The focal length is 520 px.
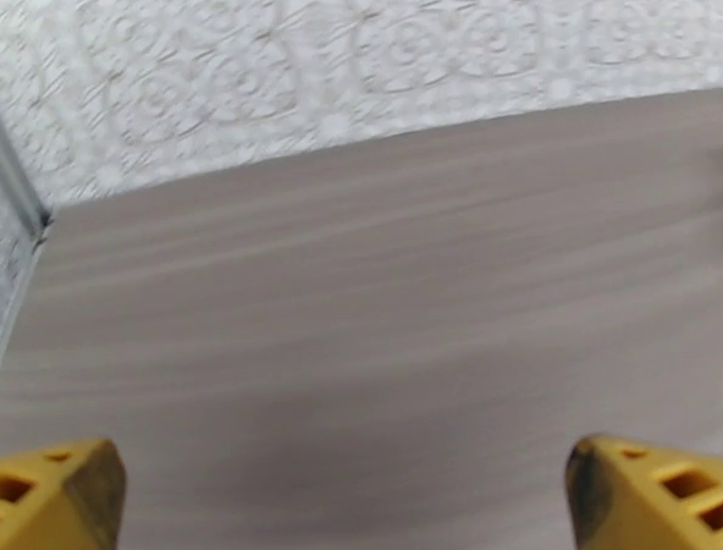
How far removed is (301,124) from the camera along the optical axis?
48.0cm

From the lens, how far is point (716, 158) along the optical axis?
0.388 metres

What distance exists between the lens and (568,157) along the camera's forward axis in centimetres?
41.4

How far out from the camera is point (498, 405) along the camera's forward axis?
0.272 metres

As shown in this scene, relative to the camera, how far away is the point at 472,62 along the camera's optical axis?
457 mm

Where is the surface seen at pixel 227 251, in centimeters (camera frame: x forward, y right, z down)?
(38.7, -10.3, -1.8)

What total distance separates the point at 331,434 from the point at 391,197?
0.670ft

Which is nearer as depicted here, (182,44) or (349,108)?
(182,44)

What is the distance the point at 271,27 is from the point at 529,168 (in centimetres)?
25.5

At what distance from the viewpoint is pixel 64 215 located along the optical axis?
45.4 centimetres

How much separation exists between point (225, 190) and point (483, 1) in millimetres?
295

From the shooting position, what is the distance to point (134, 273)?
0.383m

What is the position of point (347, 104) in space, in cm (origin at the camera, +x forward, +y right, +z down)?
(47.3, -1.2, -16.3)

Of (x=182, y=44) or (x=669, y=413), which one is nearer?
(x=669, y=413)

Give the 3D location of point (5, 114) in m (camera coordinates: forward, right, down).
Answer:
(0.408, -0.367, -0.157)

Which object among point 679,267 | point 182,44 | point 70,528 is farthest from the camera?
point 182,44

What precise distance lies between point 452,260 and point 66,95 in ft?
1.278

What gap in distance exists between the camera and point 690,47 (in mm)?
460

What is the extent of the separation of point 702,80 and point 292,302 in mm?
564

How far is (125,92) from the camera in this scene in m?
0.423

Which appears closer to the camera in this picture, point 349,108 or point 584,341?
point 584,341

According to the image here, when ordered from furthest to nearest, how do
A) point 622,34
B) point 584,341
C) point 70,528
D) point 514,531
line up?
1. point 622,34
2. point 584,341
3. point 514,531
4. point 70,528

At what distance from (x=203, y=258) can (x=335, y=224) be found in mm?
106
